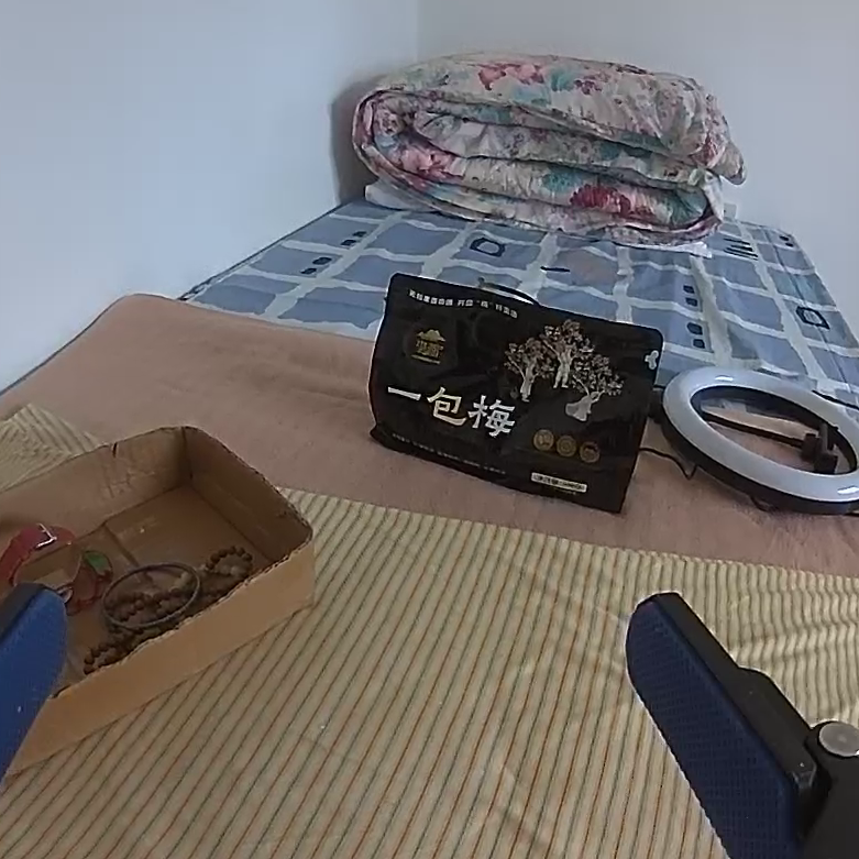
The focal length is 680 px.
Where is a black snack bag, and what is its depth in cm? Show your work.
Position in the image: (521, 394)
Edges: (486, 479), (531, 301)
Size in pixels = sqrt((531 - 486)**2 + (479 - 301)**2) = 184 px
Real size ~ 15.2 cm
Distance from the camera = focal length * real size / size in pixels = 680 * 15.2 / 184 = 56.2 cm
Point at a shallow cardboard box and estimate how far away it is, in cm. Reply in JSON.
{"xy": [167, 493], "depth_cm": 52.4}
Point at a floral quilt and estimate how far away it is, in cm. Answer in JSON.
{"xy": [570, 145], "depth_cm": 113.7}
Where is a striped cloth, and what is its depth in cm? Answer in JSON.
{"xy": [411, 826], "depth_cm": 30.0}
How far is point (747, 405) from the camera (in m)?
0.658
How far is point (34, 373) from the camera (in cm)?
70.1
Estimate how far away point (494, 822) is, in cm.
30.0
